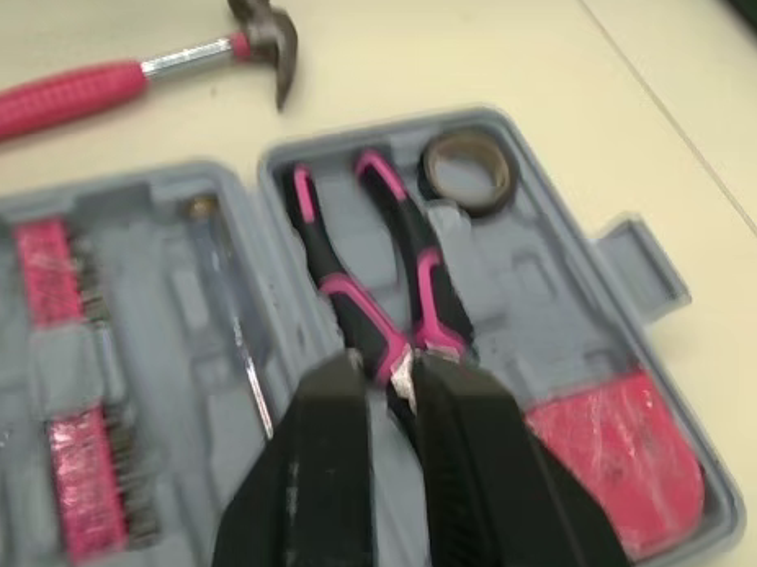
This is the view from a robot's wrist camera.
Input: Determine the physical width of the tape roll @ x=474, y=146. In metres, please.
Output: 0.042 metres
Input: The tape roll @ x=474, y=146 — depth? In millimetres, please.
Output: 281 millimetres
